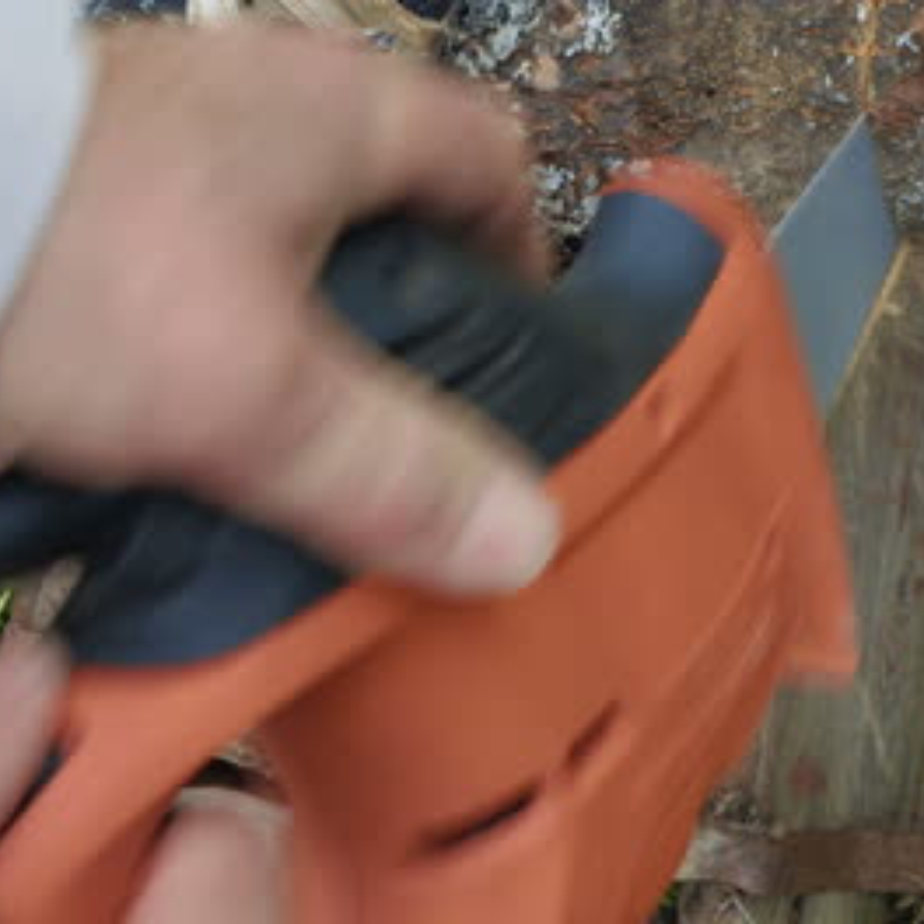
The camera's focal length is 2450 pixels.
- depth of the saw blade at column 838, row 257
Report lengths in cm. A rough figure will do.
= 74
